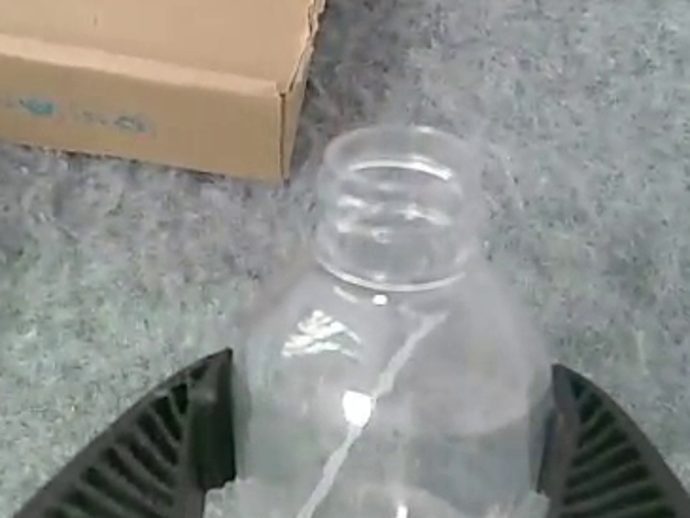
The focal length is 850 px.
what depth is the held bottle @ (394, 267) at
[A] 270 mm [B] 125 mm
B
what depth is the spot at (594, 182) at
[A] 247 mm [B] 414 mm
A
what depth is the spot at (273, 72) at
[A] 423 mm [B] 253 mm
B
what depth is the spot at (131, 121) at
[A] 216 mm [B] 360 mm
A
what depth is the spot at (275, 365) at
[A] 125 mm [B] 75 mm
A
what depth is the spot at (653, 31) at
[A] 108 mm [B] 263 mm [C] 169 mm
B
